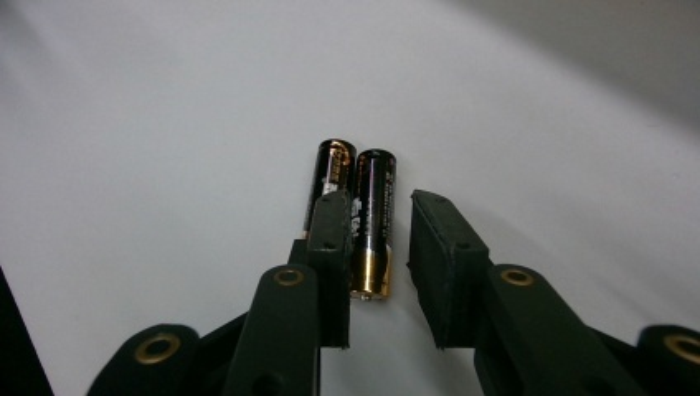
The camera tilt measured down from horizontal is 65 deg.
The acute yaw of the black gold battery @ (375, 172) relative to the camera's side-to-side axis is 87 deg.
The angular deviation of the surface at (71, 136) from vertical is 90 deg.
